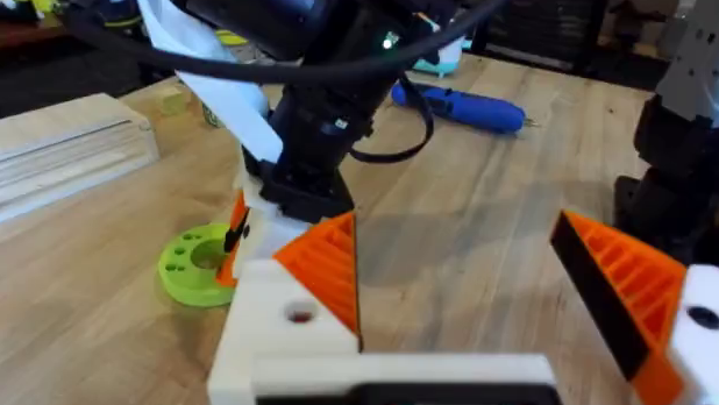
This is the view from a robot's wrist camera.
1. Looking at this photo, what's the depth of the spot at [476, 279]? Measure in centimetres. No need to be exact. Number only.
39
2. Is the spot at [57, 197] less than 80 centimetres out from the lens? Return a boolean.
true
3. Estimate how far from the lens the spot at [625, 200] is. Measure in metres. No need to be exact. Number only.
0.48
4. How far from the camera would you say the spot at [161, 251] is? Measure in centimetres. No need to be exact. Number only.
39
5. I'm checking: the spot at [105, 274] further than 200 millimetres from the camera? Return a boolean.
true
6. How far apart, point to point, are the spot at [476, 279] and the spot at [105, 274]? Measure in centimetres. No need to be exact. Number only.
33
